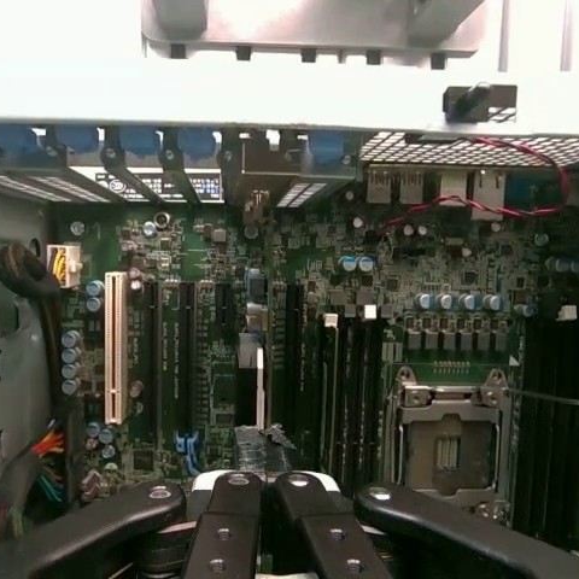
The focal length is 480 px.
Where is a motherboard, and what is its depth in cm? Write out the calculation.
Position in the image: (333, 325)
Edges: (62, 329), (525, 352)
Apparent size = sqrt((525 - 62)^2 + (352 - 329)^2) = 464 px
Physical size ≈ 27.4 cm
Depth = focal length * physical size / apparent size = 480 * 27.4 / 464 = 28.3 cm
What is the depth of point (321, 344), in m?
0.277
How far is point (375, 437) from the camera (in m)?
0.281
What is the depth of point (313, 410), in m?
0.279
